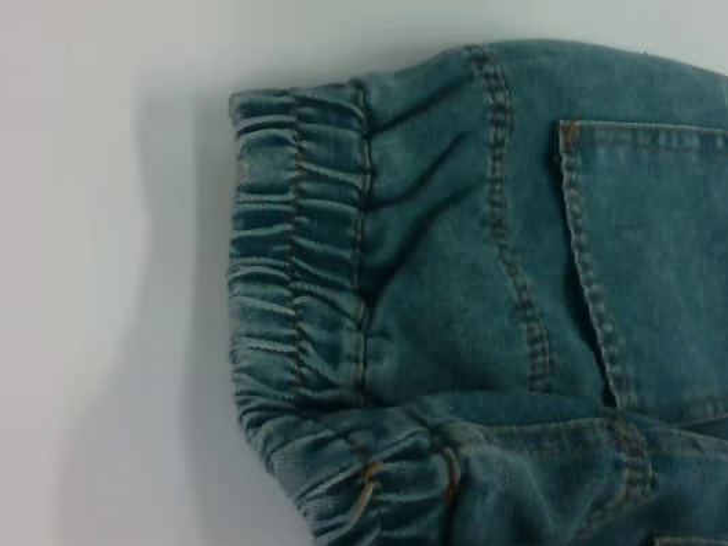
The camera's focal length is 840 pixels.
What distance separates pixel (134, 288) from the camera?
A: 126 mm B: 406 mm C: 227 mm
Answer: C
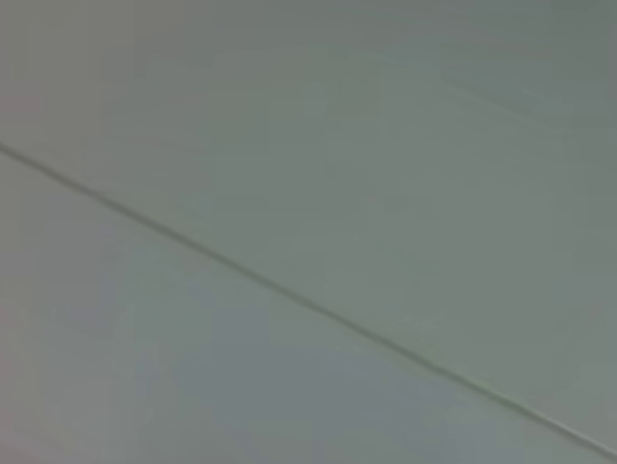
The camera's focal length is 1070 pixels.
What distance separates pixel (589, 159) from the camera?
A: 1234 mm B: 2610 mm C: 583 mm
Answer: C
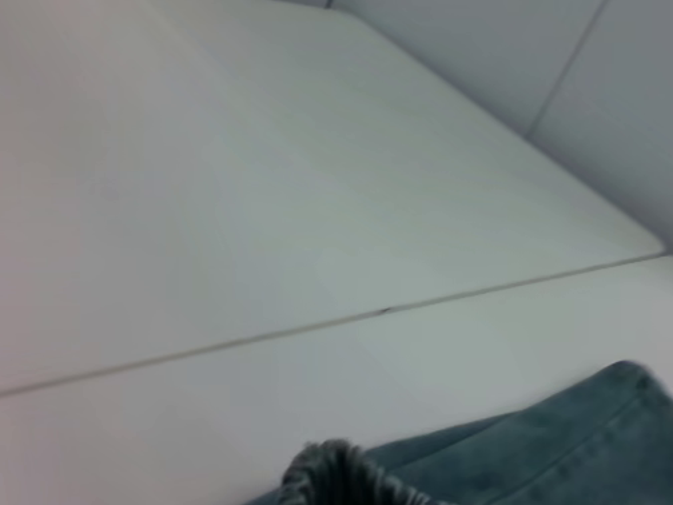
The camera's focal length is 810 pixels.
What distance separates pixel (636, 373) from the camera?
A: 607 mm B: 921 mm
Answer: A
